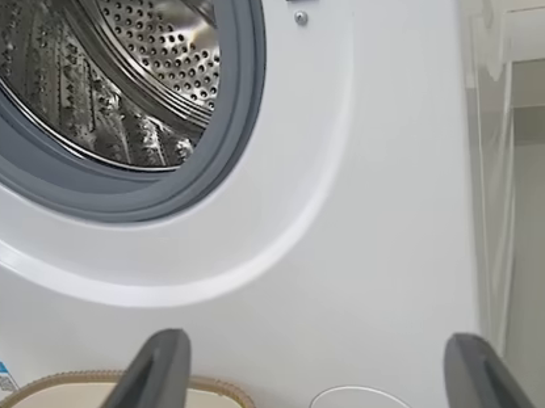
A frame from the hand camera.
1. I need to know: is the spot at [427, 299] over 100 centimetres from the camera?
nope
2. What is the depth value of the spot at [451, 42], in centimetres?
About 37.3 centimetres.
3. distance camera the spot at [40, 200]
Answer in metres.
It's 0.579 metres away.
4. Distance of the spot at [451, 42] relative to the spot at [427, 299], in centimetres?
That's roughly 19.0 centimetres.
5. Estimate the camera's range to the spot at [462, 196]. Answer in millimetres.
419 millimetres from the camera.
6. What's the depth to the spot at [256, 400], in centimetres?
Depth: 59.9 centimetres.
